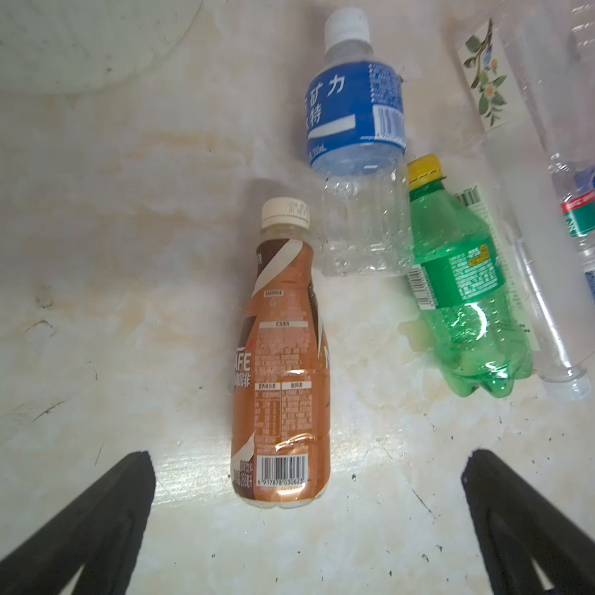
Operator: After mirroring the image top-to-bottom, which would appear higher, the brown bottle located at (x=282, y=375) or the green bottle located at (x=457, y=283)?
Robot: The brown bottle.
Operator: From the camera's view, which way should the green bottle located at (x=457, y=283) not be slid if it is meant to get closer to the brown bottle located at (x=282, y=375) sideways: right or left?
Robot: Right.
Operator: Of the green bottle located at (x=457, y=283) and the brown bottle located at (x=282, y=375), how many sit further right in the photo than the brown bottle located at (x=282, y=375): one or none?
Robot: One.
